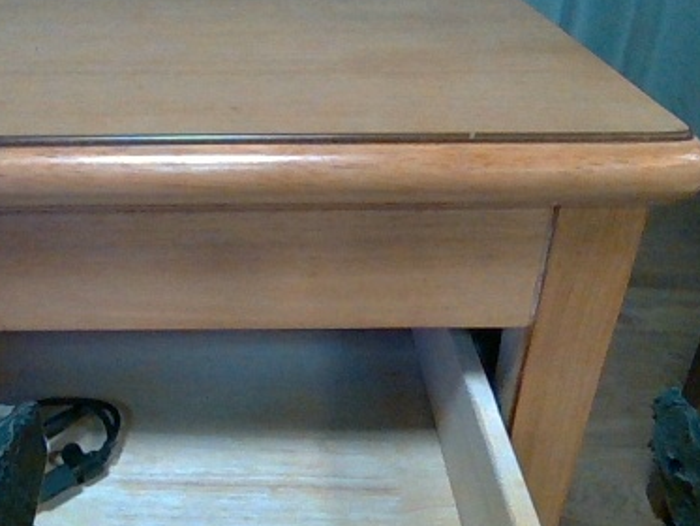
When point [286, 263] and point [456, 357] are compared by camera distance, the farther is point [456, 357].
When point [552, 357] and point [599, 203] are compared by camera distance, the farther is point [552, 357].
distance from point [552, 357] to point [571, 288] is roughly 3.7 centimetres
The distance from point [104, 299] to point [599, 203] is 20.0 centimetres.
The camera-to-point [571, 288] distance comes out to 32.1 centimetres.
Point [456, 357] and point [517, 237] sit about 9.6 centimetres from each other.
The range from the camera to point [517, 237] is 30.3 centimetres.
